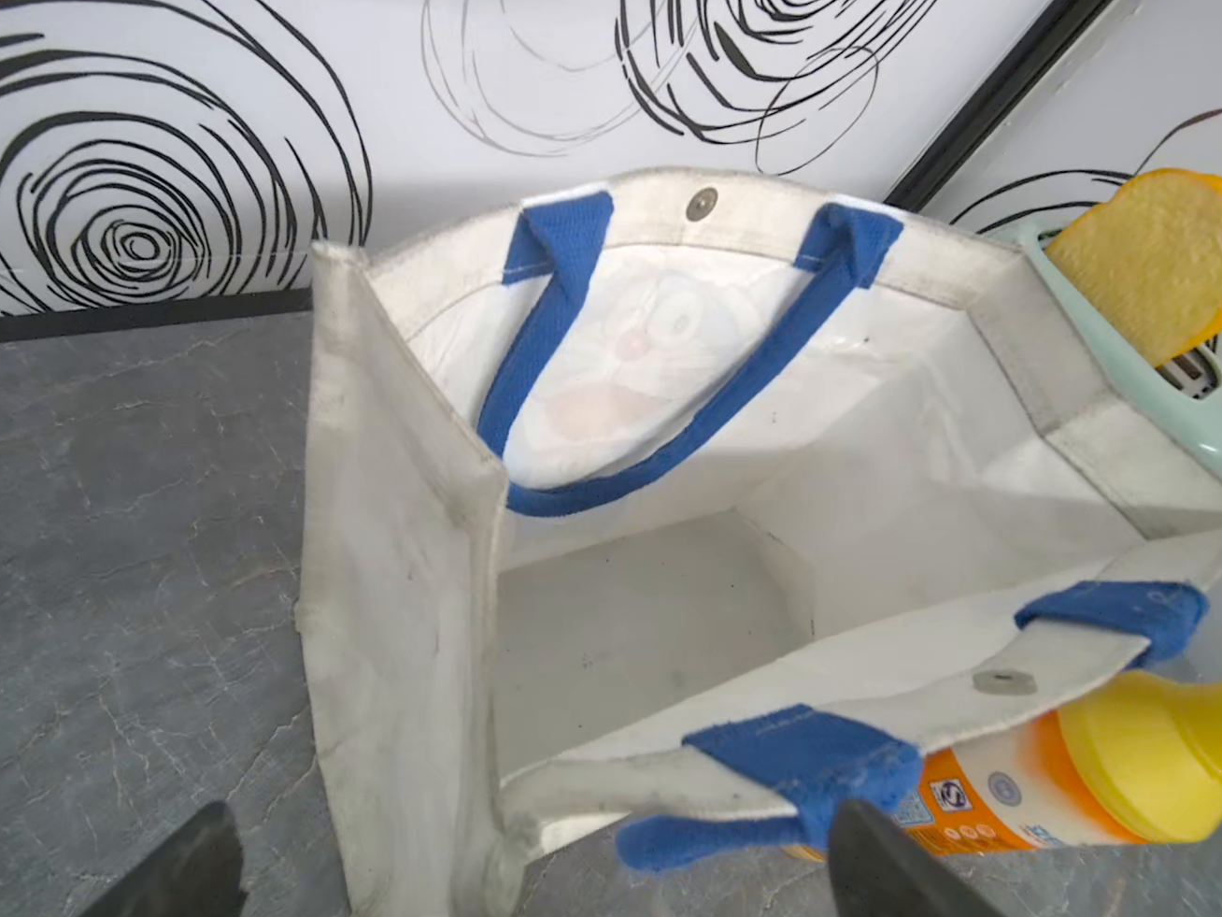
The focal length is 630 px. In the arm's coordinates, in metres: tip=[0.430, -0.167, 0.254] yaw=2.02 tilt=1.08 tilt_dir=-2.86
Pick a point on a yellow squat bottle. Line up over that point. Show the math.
Yellow squat bottle: at (1133, 768)
Going straight down, the gripper lands at: (377, 883)
Gap right in the image ≈ 0.220 m
Gap up in the image ≈ 0.026 m
Image right, in the arm's axes = (cos(yaw), sin(yaw)) = (cos(2.02), sin(2.02)) = (-0.434, 0.901)
Image up, in the arm's axes = (-sin(yaw), cos(yaw)) = (-0.901, -0.434)
Move = gap right × image right + gap up × image up = 0.220 × (-0.434, 0.901) + 0.026 × (-0.901, -0.434) = (-0.119, 0.187) m
Target = tip + move = (0.430, -0.167) + (-0.119, 0.187) = (0.311, 0.020) m
Distance to move = √((-0.119)² + 0.187²) = 0.222 m
Lined up before moving (within 0.02 m)? 0.222 ≥ 0.02, so no
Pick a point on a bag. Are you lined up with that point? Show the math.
Bag: at (722, 433)
Going straight down, the gripper lands at: (377, 883)
Gap right in the image ≈ 0.160 m
Gap up in the image ≈ 0.205 m
Image right, in the arm's axes = (cos(yaw), sin(yaw)) = (cos(2.02), sin(2.02)) = (-0.434, 0.901)
Image up, in the arm's axes = (-sin(yaw), cos(yaw)) = (-0.901, -0.434)
Move = gap right × image right + gap up × image up = 0.160 × (-0.434, 0.901) + 0.205 × (-0.901, -0.434) = (-0.254, 0.055) m
Target = tip + move = (0.430, -0.167) + (-0.254, 0.055) = (0.176, -0.112) m
Distance to move = √((-0.254)² + 0.055²) = 0.260 m
Lined up (within 0.02 m)? 0.260 ≥ 0.02, so no
